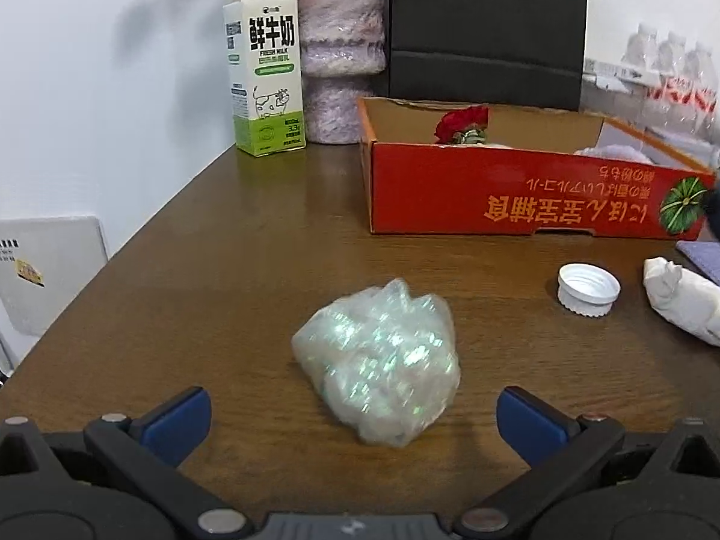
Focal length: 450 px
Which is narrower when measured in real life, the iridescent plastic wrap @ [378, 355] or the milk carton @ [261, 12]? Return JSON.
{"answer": "iridescent plastic wrap"}
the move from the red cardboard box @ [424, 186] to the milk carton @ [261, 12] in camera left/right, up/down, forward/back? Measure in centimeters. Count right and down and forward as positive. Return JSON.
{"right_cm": -16, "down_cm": -24, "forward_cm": 13}
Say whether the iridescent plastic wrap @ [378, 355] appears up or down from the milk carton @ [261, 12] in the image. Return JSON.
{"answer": "down"}
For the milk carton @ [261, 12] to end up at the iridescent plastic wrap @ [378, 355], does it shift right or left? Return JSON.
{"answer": "right"}
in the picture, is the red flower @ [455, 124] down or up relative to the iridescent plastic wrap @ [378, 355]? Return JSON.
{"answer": "up"}
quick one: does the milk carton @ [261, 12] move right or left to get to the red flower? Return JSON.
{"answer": "right"}
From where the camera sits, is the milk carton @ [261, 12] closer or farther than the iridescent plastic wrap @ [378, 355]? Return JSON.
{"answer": "farther"}
